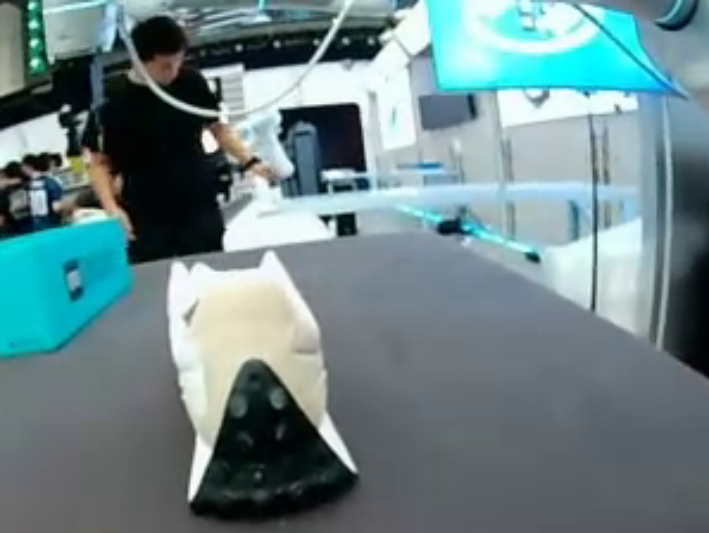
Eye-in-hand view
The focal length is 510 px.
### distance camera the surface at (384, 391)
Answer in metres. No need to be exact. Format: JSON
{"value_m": 0.38}

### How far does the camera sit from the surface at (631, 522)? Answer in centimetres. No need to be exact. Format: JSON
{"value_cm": 20}

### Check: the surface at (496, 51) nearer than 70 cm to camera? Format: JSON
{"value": false}

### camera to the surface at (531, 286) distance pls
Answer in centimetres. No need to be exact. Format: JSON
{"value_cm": 66}

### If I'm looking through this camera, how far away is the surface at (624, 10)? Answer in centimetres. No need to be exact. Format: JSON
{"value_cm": 52}

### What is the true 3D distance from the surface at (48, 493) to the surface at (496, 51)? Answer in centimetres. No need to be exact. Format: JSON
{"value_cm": 180}

